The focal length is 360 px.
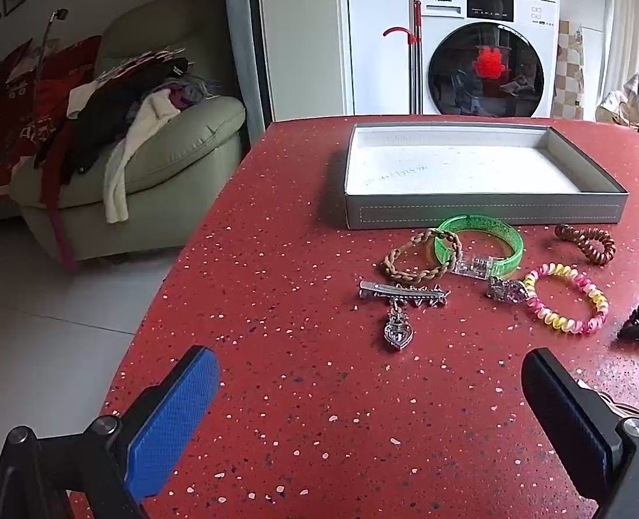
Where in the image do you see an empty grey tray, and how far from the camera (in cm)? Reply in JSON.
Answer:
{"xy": [487, 207], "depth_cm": 28.9}

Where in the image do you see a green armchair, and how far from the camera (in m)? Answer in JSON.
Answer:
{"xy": [160, 155], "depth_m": 0.956}

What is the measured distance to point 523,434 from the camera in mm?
154

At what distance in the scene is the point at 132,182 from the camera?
987 mm

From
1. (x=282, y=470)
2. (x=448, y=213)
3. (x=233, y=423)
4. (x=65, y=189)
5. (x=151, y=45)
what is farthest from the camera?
(x=151, y=45)

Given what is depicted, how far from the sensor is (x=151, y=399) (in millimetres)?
82

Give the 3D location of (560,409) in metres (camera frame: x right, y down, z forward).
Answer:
(0.060, 0.040, 0.071)

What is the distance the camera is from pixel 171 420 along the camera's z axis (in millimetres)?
82

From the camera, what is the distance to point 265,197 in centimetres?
40.7

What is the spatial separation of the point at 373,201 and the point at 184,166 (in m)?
0.839

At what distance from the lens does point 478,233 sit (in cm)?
29.8

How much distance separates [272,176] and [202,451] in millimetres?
343

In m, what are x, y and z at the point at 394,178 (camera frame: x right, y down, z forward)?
(0.082, -0.089, 0.387)

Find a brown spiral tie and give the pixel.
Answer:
(587, 243)

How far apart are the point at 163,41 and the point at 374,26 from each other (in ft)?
3.057

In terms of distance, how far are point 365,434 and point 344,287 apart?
11.8 centimetres

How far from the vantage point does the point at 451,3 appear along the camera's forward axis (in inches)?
41.13

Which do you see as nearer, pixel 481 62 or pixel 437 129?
pixel 437 129

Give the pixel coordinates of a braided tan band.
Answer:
[419, 258]

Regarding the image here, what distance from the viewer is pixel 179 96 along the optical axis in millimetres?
1080

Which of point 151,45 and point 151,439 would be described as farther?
point 151,45

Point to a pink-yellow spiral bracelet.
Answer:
(568, 305)
